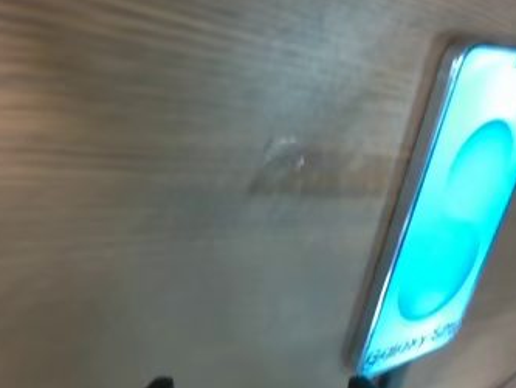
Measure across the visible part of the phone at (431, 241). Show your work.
True size ~ 14.2 cm
Opposite edges: (378, 373), (511, 47)
Size in the image = sqrt((511 - 378)**2 + (373 - 47)**2) = 352 px
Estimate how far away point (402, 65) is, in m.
0.156
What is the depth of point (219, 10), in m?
0.114
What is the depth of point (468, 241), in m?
0.218
